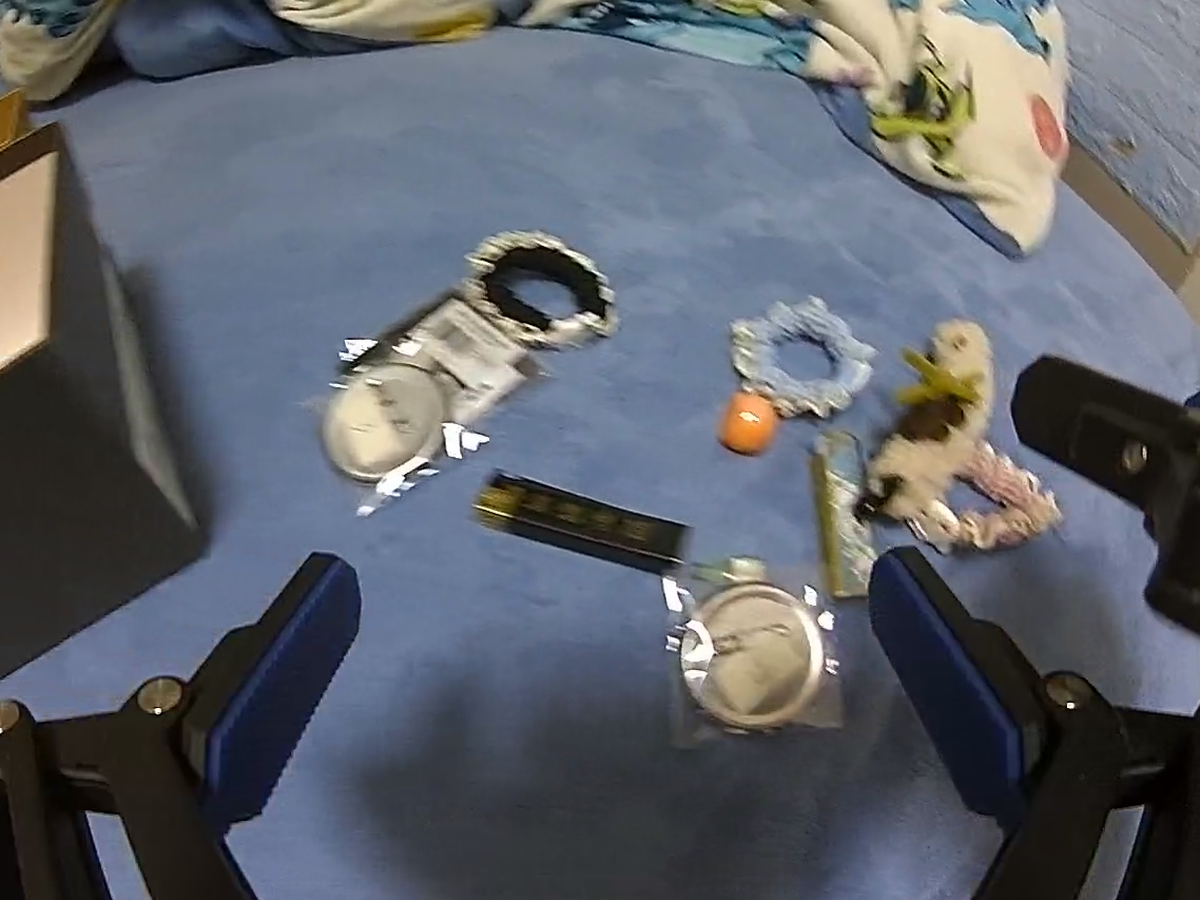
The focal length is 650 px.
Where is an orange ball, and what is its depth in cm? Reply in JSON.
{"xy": [747, 425], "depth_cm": 25.7}
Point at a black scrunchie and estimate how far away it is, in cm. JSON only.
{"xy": [541, 295], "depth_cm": 31.9}
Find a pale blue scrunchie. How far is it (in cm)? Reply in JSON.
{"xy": [805, 357], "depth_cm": 30.1}
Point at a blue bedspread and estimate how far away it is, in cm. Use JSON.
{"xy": [423, 161], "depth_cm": 40.9}
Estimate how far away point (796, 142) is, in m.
0.453
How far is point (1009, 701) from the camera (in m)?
0.064
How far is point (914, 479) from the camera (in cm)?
22.5
